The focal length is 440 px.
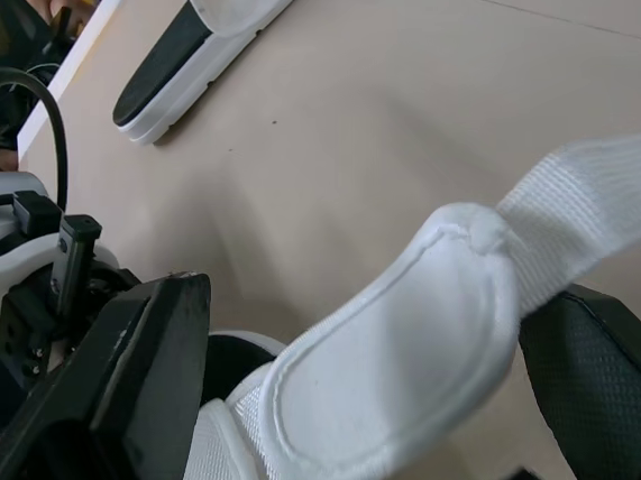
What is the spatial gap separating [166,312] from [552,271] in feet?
0.213

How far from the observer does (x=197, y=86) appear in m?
0.312

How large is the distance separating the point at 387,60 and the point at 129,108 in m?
0.212

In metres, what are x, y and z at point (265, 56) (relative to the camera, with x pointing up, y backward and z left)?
(0.120, -0.286, 0.037)

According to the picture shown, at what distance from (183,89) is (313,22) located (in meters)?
0.108

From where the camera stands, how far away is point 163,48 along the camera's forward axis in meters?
0.334

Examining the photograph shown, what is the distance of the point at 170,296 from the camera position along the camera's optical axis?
0.251ft

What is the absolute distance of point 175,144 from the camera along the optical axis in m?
0.323

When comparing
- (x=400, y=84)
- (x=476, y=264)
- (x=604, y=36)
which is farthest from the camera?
(x=400, y=84)

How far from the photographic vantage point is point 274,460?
0.078m

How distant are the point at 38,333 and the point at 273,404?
142 mm

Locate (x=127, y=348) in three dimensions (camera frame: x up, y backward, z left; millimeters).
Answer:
(-16, -62, 28)

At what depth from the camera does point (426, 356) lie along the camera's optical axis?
69mm

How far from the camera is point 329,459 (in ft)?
0.245

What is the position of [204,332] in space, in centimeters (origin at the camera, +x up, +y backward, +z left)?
(-1.9, -9.0, 2.4)

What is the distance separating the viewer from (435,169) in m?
0.165

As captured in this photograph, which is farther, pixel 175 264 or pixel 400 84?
pixel 175 264

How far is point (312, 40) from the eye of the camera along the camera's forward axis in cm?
25.8

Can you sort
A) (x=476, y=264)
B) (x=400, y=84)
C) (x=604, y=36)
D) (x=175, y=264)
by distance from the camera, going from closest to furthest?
1. (x=476, y=264)
2. (x=604, y=36)
3. (x=400, y=84)
4. (x=175, y=264)

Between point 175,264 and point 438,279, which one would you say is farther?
point 175,264

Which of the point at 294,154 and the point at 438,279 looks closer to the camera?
the point at 438,279

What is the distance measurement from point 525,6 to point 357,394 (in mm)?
166

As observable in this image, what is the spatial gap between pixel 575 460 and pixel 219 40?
0.303 metres
